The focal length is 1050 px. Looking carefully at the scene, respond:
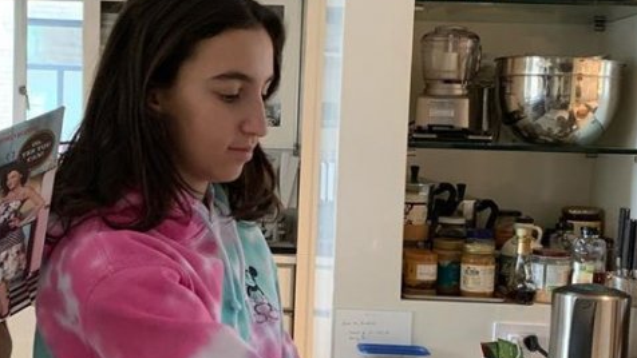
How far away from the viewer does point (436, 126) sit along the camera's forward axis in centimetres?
210

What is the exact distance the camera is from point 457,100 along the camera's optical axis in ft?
6.87

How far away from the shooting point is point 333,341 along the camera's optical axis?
6.74 ft

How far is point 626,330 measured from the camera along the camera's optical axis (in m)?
1.76

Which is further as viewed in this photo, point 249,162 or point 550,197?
point 550,197

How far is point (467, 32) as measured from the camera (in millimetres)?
2108

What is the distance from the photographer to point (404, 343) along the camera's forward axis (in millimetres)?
2069

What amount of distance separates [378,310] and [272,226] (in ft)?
4.26

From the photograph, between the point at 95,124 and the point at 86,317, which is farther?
the point at 95,124

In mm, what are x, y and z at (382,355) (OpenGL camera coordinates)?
(120, -337, -1988)

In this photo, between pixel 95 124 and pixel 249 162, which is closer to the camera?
pixel 95 124

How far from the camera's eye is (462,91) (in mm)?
2105

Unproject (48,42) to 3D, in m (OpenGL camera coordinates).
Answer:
(-0.97, 0.49, -3.72)

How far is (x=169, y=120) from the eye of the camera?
3.53 ft

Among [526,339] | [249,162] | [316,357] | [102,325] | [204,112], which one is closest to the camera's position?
[102,325]

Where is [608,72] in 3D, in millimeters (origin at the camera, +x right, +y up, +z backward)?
(548, 201, -2058)

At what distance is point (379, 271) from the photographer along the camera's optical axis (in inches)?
81.0

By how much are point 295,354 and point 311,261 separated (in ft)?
6.47

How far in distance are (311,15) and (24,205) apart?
2.36 meters

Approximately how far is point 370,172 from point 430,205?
0.24 m

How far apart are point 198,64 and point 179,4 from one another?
0.21 ft

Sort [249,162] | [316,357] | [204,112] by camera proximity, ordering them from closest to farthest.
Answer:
[204,112], [249,162], [316,357]

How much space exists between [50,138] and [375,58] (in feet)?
3.85
